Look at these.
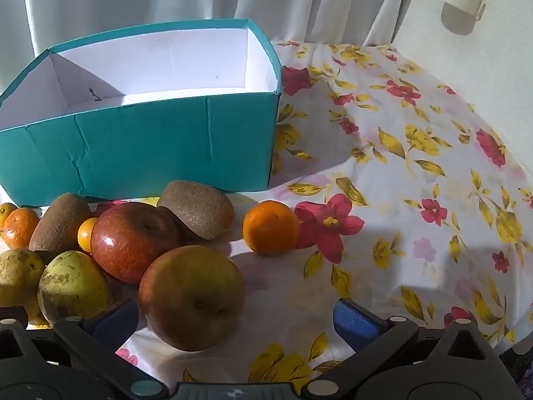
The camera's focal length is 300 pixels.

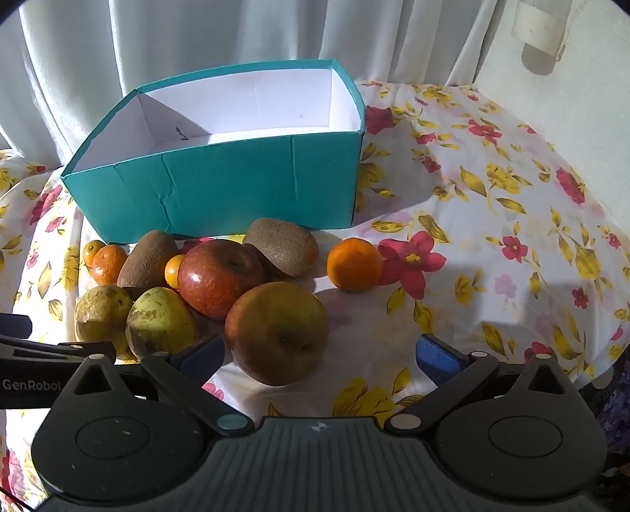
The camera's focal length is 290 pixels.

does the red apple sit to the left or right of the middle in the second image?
left
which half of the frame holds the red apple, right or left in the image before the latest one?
left
